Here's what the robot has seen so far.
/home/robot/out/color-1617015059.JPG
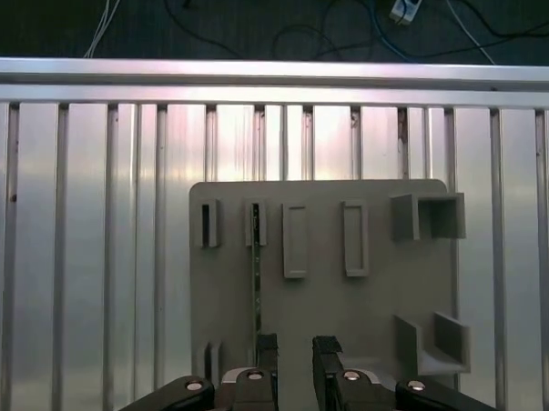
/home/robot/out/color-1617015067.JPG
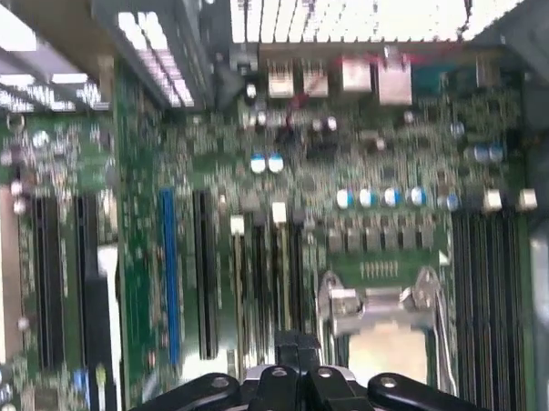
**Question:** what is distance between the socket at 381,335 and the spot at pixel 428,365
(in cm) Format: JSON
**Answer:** {"result_cm": 3}

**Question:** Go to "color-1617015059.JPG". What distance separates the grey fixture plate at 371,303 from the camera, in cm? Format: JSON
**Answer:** {"result_cm": 28}

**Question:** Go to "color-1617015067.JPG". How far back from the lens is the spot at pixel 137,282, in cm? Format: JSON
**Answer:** {"result_cm": 14}

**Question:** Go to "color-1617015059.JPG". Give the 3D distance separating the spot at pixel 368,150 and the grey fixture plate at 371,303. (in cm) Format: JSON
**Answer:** {"result_cm": 12}

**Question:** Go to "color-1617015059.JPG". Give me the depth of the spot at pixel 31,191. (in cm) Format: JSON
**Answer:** {"result_cm": 29}

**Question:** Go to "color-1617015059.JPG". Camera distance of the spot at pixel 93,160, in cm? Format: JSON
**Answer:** {"result_cm": 29}

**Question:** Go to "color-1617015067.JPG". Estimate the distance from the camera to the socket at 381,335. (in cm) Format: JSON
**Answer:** {"result_cm": 19}

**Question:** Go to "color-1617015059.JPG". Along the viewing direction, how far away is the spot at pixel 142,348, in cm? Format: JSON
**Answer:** {"result_cm": 28}

